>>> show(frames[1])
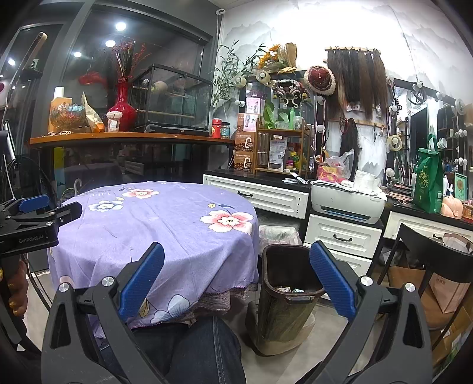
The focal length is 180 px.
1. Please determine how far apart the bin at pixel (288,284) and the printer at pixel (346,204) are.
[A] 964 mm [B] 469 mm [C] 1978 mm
B
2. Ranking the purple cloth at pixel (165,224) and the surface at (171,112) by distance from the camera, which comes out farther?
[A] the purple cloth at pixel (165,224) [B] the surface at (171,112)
B
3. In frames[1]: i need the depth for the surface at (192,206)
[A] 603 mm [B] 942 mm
A
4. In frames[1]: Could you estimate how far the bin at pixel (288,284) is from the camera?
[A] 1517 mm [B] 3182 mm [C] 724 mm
C
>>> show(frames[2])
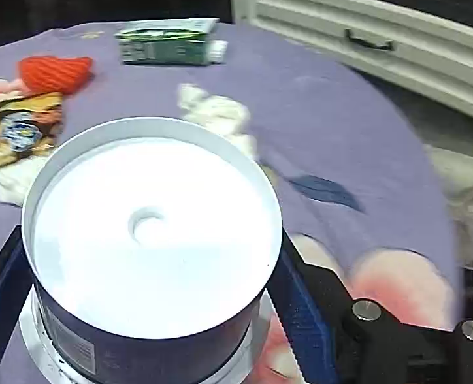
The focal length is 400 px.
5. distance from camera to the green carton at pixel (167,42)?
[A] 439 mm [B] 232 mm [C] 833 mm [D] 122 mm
A
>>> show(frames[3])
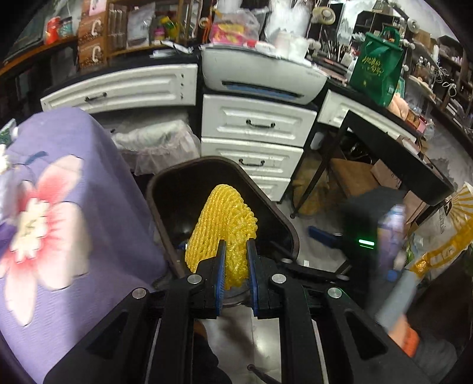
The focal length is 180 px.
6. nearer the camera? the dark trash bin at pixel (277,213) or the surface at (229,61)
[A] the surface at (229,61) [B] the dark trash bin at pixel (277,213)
B
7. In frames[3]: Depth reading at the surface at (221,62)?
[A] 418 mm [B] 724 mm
A
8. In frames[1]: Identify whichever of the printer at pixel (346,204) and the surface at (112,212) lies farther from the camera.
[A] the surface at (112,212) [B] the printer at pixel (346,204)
B
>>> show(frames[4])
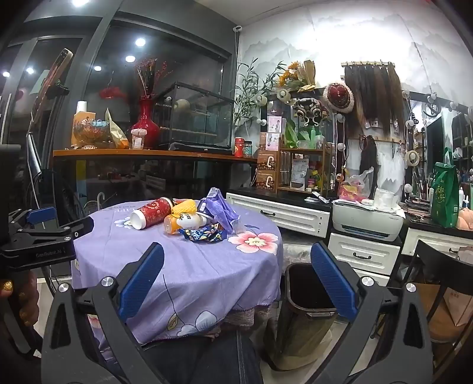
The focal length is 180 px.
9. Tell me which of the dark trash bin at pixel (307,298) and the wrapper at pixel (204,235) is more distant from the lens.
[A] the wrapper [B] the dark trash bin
B
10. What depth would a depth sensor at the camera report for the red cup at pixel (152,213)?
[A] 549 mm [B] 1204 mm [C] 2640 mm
A
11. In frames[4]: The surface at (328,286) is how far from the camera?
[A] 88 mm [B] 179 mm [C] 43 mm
A
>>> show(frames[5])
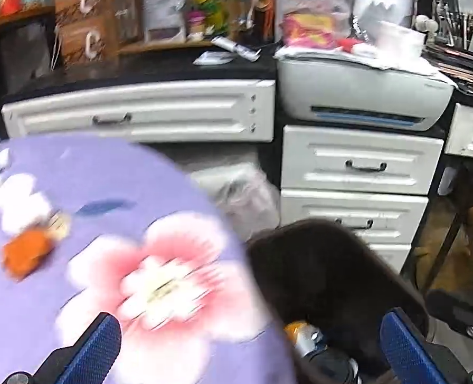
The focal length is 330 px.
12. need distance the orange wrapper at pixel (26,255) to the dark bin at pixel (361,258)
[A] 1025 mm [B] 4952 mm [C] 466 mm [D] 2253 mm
C
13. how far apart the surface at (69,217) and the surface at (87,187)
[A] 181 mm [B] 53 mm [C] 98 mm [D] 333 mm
B
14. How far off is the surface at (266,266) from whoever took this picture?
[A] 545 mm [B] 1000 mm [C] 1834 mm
A
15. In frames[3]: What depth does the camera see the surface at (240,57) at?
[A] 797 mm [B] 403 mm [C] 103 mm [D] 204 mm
B
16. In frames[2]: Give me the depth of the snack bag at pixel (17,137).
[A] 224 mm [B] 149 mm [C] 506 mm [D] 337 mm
D
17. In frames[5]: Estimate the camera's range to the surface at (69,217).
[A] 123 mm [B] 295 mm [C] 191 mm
B
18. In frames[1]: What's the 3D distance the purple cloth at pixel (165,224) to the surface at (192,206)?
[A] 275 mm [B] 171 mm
B
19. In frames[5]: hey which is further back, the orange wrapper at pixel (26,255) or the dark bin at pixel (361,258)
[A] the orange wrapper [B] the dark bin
B
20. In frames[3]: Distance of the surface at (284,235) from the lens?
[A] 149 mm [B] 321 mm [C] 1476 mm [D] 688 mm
B
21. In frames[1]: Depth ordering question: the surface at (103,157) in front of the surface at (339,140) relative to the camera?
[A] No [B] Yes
A
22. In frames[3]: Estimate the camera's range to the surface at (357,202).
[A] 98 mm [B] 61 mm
A
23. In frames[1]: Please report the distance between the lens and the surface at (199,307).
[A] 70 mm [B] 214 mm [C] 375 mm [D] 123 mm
C
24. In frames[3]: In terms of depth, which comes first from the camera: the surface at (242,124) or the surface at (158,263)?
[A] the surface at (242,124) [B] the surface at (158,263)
B
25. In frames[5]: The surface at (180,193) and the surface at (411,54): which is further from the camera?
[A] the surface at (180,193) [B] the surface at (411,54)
B
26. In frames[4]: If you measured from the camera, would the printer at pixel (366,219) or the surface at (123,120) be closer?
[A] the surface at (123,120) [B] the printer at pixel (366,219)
B
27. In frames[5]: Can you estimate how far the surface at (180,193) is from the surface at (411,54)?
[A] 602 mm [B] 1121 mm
A
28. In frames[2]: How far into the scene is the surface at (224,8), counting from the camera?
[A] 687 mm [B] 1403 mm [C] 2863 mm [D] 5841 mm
B
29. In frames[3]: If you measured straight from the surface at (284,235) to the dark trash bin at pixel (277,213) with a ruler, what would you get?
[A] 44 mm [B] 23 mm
A
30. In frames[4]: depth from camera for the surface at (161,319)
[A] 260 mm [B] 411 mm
A
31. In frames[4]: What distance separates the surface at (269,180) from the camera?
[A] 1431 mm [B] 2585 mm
A
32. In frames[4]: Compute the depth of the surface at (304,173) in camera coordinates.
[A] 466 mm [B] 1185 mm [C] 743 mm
B
